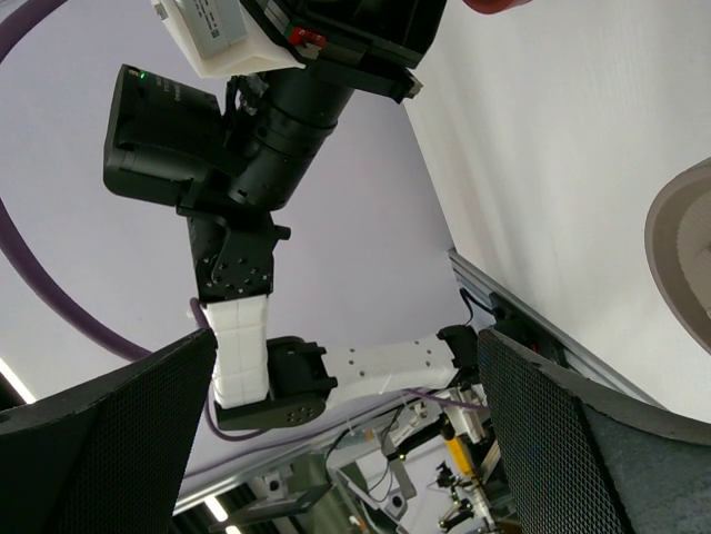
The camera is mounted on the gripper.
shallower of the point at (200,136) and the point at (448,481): the point at (200,136)
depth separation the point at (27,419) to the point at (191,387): 2.1 inches
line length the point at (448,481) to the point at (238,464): 112.0 inches
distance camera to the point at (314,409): 19.8 inches
